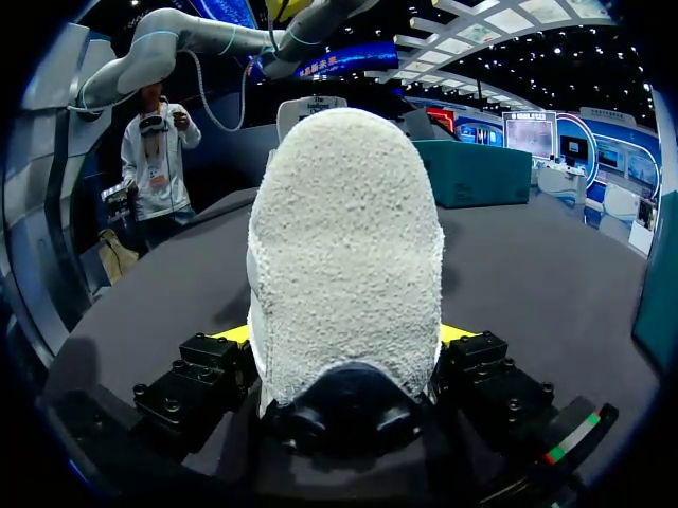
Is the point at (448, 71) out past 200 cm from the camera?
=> yep
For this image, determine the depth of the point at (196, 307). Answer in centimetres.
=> Roughly 18.0 cm from the viewpoint.
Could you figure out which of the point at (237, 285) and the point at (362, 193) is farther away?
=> the point at (237, 285)
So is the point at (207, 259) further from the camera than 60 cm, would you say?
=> nope
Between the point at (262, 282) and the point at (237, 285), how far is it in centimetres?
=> I get 17.6 cm.
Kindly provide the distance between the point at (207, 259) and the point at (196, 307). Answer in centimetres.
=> Around 11.8 cm.
